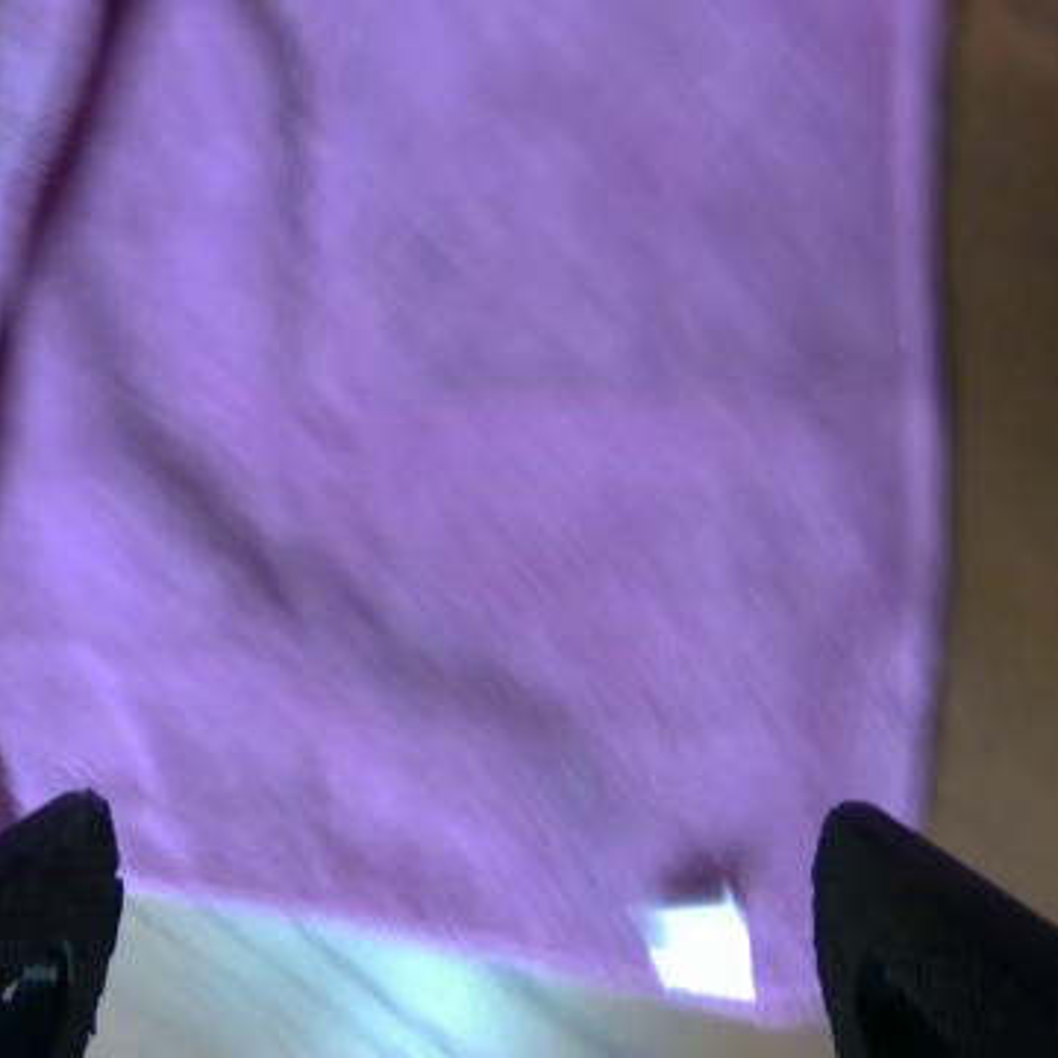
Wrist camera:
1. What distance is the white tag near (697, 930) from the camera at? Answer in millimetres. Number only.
216
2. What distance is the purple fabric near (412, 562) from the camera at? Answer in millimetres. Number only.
238
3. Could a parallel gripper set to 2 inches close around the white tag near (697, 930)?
Yes
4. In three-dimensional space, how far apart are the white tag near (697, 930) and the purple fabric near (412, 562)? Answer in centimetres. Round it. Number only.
11
